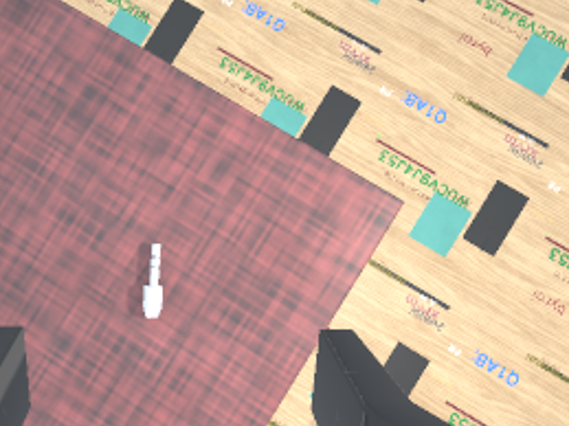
Question: Between the plug at x=152, y=290 and the point at x=559, y=273, how far is it in millimeters?
Answer: It comes to 1052 millimetres.

Question: distance camera the point at x=7, y=200
Give it in millimeters.
Answer: Approximately 359 millimetres.

Question: Which one is closer to the lens, the point at x=286, y=102 or the plug at x=152, y=290, in this image?
Answer: The plug at x=152, y=290 is nearer.

Question: Which has more distance from the camera: the point at x=271, y=31 or the point at x=40, y=304?
Answer: It would be the point at x=271, y=31.

Question: From the camera, how far is the point at x=559, y=273 in millimeters?
Answer: I'd estimate 1198 millimetres.

Question: If I'm looking through this camera, how far away is the point at x=203, y=304 in millimeters?
Answer: It's about 370 millimetres away.

Question: Find the real distance, not the image one, between the point at x=40, y=304 and the point at x=271, y=31. Give it in millimeters.
Answer: Approximately 952 millimetres.

Question: Please report the distance between the lens and the point at x=517, y=251. Give it in millimeters.
Answer: It's 1193 millimetres away.

